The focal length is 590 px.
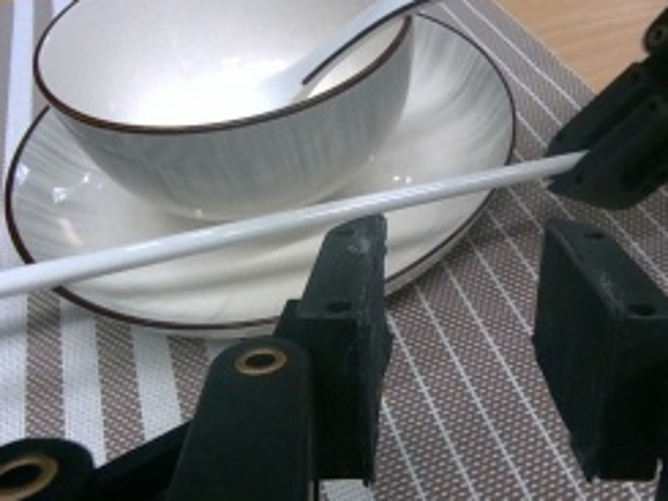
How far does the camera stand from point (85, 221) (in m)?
0.226

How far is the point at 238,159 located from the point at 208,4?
0.320 feet

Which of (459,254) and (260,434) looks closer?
(260,434)

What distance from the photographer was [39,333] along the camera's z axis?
0.703ft

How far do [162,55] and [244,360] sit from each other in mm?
177

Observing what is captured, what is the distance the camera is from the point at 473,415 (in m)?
0.167

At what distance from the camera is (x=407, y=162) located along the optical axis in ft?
0.753

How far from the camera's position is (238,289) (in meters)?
0.199

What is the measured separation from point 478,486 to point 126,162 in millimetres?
129

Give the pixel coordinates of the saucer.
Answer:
(473, 126)

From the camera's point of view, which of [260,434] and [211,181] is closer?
[260,434]

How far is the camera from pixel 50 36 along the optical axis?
0.197 metres

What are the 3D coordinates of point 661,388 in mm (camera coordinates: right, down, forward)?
(42, 18, 71)

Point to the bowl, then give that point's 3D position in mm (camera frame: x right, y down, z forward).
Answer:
(214, 85), at (-44, -61, 227)

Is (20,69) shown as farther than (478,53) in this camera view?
Yes

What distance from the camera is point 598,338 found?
74 millimetres

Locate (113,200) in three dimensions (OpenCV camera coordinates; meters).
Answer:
(-0.083, -0.019, 0.239)

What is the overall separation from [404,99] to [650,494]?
135mm

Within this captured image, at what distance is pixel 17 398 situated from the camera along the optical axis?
19.9cm
